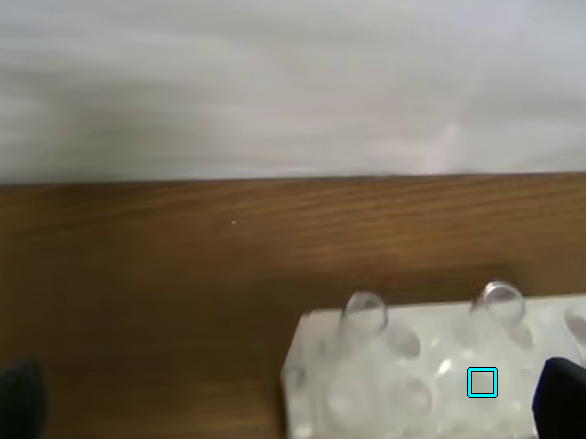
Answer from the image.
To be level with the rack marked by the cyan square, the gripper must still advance 0.094 meters.
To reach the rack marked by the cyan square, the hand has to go right.
